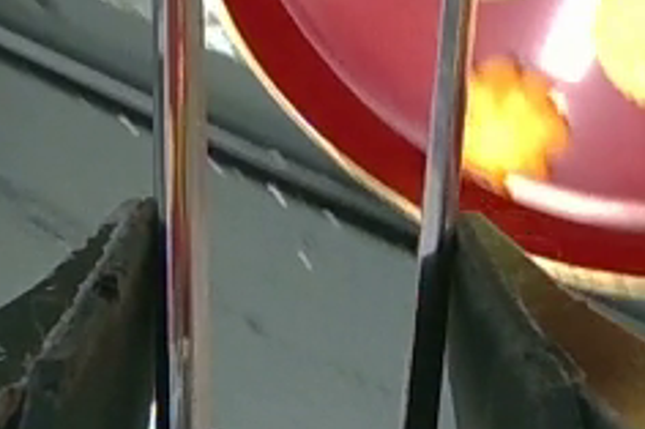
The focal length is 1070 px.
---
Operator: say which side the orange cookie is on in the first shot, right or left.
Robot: right
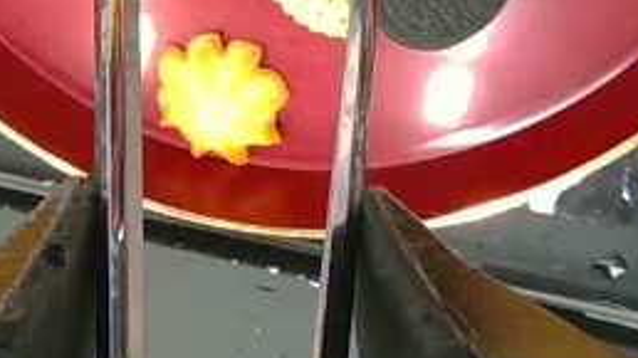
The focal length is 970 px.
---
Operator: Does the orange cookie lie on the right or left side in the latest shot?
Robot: left
